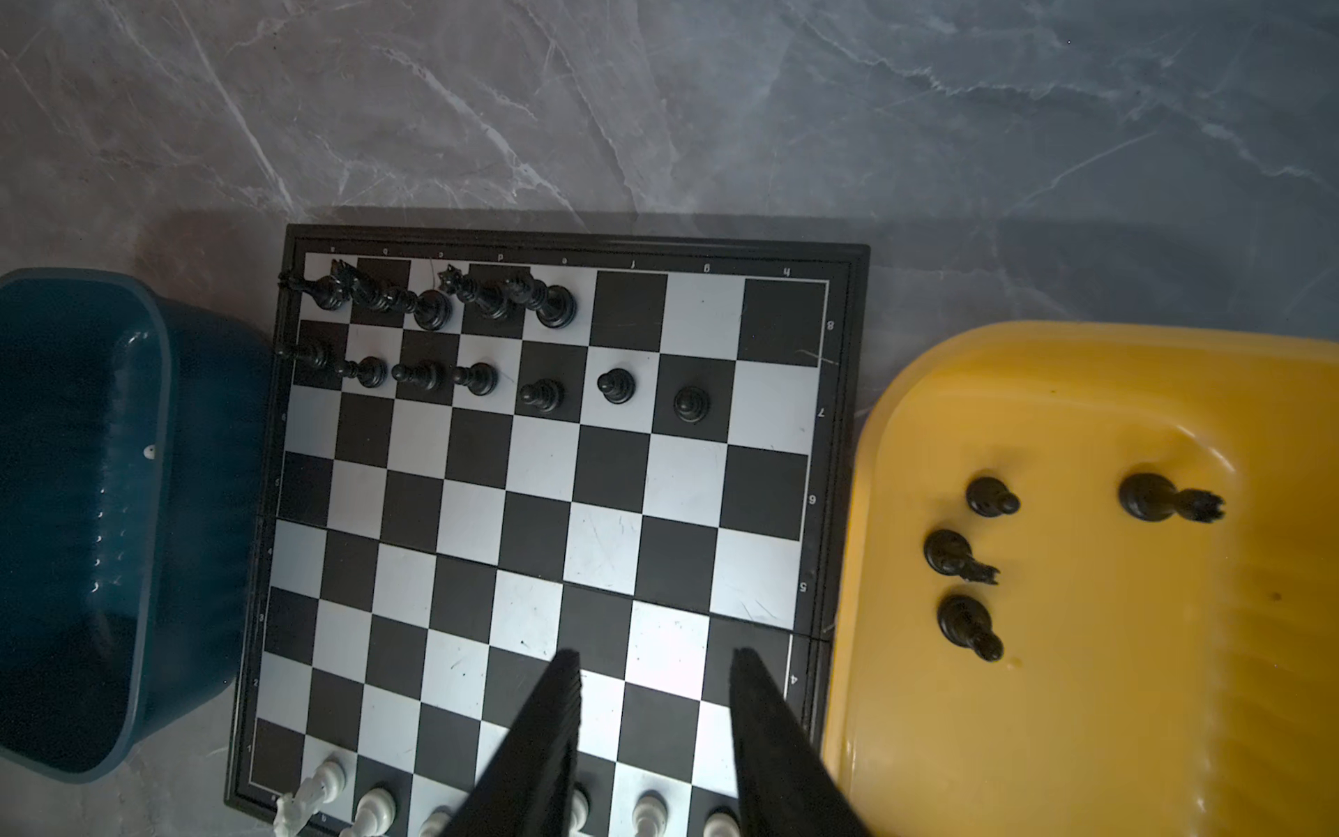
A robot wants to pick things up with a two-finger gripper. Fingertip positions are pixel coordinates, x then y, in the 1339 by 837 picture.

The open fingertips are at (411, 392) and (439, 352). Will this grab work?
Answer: Yes

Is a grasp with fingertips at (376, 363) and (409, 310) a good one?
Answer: No

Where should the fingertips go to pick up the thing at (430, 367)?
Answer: [[409, 400], [445, 348]]

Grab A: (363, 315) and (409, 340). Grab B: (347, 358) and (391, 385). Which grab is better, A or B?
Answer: B

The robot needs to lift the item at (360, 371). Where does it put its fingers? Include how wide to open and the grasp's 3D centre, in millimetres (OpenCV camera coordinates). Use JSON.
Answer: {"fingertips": [[337, 409], [403, 337]], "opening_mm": 55, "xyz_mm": [-151, -15, 250]}

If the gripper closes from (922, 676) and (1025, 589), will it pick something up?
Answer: Yes

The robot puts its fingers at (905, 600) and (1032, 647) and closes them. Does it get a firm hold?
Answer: Yes

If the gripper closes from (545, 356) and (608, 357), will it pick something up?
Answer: No

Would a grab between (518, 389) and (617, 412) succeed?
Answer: No

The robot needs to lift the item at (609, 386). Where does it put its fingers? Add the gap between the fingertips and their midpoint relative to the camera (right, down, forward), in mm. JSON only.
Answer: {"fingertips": [[586, 384], [652, 389]], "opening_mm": 32, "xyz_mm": [-16, -8, 218]}

